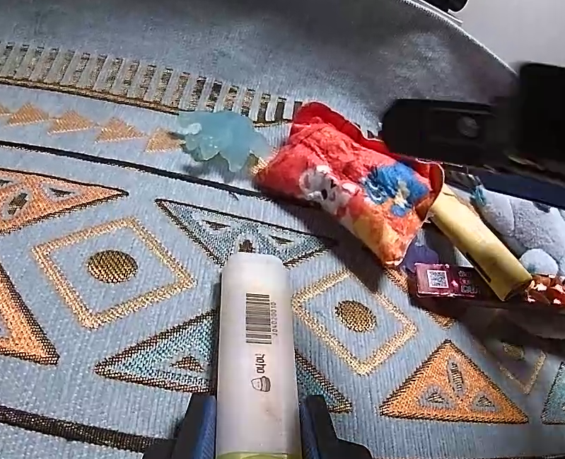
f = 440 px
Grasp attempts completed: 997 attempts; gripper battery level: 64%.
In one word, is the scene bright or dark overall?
Bright.

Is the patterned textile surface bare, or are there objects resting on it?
There are several objects resting on the patterned textile surface.

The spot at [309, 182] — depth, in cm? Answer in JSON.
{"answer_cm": 20.3}

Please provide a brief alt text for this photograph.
A gripper holds a whitish object bearing a barcode above a patterned blue-grey textile on which assorted colourful items lie.

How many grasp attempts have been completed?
997 attempts.

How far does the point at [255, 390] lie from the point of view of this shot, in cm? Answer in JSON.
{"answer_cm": 11.6}

